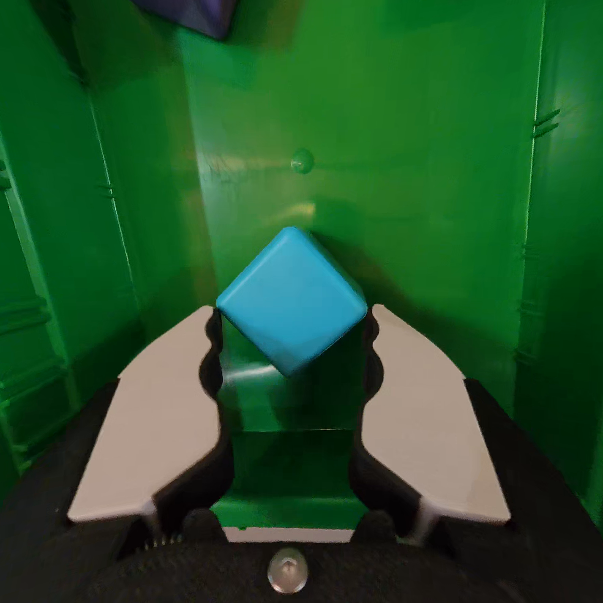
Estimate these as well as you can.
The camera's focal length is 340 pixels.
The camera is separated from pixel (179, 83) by 155 millimeters.
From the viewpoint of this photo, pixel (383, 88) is 147 millimeters away.
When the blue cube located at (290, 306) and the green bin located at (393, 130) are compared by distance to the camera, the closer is the blue cube.
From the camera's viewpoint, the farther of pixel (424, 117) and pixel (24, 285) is pixel (424, 117).
